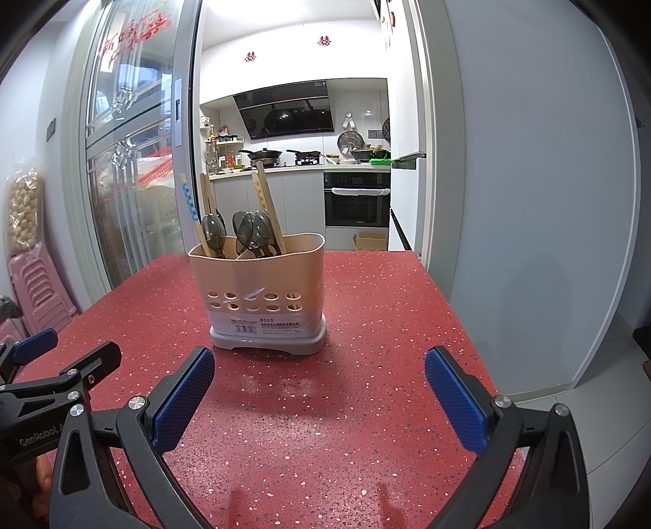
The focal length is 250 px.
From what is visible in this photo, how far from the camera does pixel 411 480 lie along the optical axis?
142mm

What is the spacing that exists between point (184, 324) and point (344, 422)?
0.289 m

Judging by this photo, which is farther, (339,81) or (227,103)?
(227,103)

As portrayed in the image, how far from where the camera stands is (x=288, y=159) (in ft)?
7.080

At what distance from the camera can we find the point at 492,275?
0.490 metres

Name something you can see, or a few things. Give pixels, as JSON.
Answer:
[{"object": "grey wall", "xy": [529, 204]}]

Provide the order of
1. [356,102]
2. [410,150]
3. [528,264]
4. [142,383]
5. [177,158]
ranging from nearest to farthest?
[142,383]
[528,264]
[177,158]
[410,150]
[356,102]

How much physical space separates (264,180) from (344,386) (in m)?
0.264

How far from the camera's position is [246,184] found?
2.049 metres

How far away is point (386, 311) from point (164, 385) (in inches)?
13.60

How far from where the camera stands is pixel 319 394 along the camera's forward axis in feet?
0.789

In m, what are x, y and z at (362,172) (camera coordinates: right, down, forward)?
(0.345, -0.829, 1.828)

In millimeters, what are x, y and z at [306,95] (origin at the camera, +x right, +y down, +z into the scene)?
(-115, -1655, 1825)

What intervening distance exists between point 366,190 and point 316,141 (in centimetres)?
87.1

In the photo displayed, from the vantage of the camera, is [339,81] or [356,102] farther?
[356,102]

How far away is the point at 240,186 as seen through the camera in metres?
2.067

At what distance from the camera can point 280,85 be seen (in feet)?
5.449

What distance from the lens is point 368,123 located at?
205.3cm
